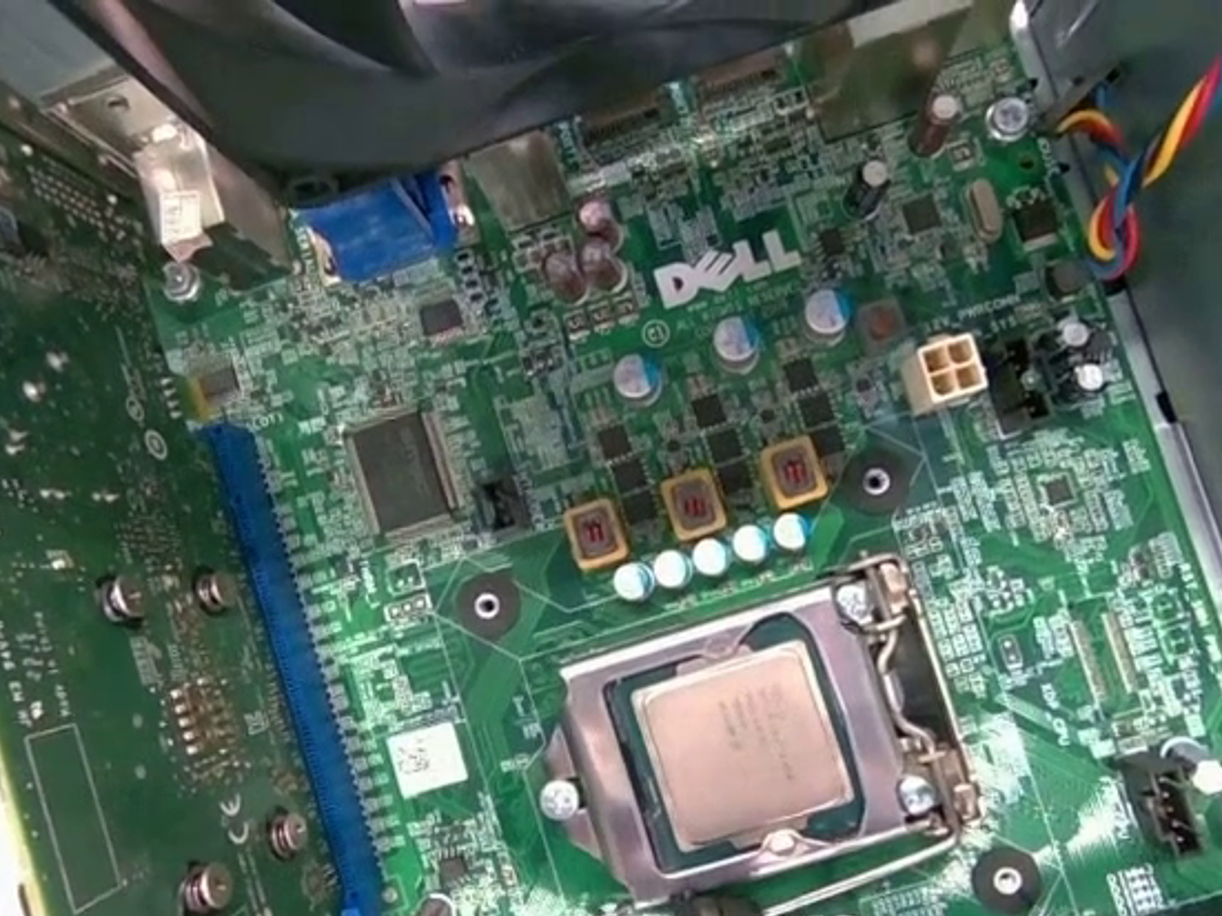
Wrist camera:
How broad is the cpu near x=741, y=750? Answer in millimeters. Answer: 32 mm.
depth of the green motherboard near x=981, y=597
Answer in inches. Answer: 6.2 in.
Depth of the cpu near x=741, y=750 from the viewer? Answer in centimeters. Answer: 15.5 cm.
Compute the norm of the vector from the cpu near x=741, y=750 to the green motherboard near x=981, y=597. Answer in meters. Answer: 0.051 m.
